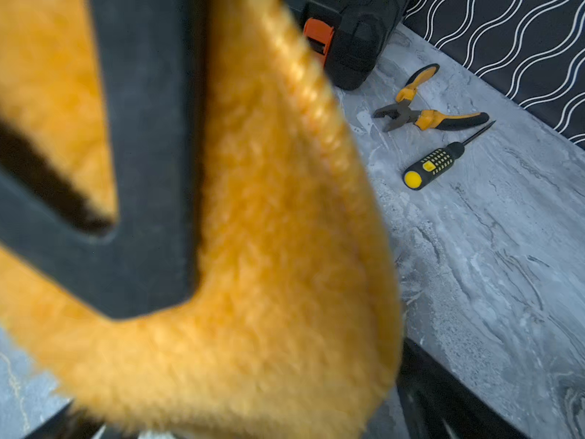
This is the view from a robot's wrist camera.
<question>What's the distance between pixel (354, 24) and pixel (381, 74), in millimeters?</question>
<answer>113 mm</answer>
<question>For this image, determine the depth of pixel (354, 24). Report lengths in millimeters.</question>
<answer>277 mm</answer>
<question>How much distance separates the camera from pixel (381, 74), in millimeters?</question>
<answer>372 mm</answer>
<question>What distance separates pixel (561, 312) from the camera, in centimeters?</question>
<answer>26.8 cm</answer>
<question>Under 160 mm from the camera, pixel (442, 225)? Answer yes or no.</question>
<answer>No</answer>
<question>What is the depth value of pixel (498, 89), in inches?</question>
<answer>16.5 in</answer>
